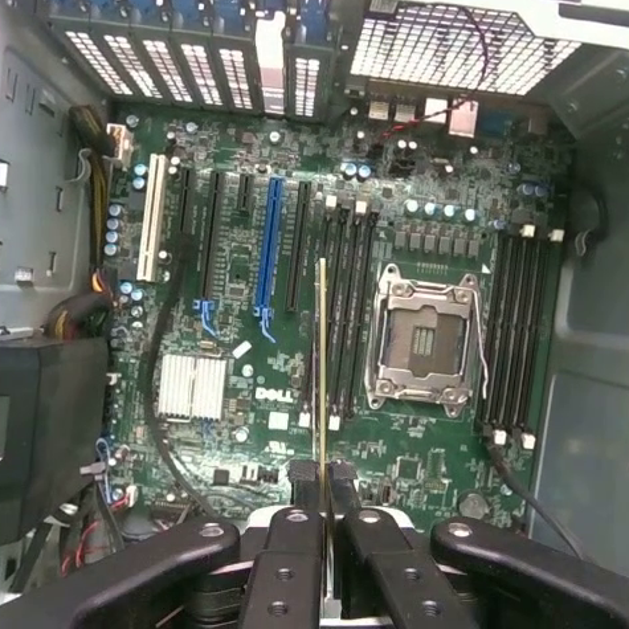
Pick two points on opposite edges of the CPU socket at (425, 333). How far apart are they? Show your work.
Actual size: about 8.4 cm
Opposite edges: (417, 400), (432, 282)
Apparent size = sqrt((432 - 417)^2 + (400 - 282)^2) = 119 px
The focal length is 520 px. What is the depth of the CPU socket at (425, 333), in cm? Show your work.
Distance from the camera = focal length * actual size / apparent size = 520 * 8.4 / 119 = 36.7 cm
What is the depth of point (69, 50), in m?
0.291
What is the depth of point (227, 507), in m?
0.374
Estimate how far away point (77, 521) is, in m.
0.339
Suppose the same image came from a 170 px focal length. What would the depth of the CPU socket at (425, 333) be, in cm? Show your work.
Distance from the camera = focal length * actual size / apparent size = 170 * 8.4 / 119 = 12.0 cm
